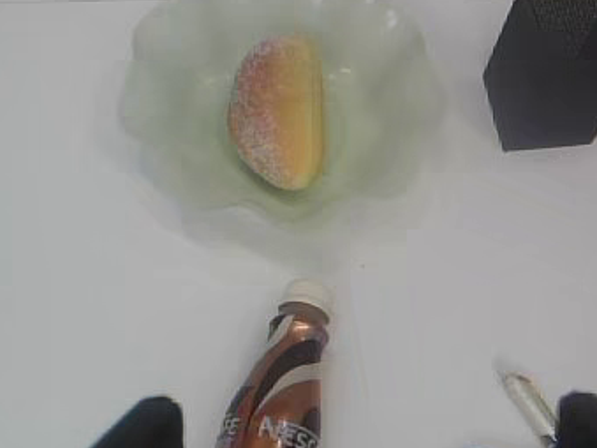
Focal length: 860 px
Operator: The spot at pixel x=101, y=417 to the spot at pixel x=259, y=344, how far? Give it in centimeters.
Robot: Roughly 10.5 cm.
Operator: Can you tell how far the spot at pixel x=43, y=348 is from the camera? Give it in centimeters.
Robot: Around 55.3 cm.
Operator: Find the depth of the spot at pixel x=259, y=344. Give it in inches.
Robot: 22.1 in.
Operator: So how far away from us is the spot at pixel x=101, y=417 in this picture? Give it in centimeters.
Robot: 53.6 cm from the camera.
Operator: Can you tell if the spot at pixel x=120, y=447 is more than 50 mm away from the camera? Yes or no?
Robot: yes
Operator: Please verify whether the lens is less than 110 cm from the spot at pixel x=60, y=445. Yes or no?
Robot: yes
